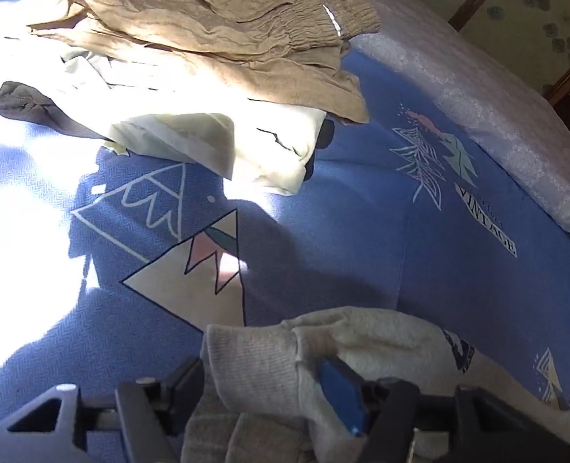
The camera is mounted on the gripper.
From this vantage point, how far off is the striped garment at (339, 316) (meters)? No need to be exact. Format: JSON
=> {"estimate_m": null}
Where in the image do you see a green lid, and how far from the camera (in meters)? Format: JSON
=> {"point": null, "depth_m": null}
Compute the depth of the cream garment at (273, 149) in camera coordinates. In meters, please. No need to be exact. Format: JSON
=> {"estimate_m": 0.27}
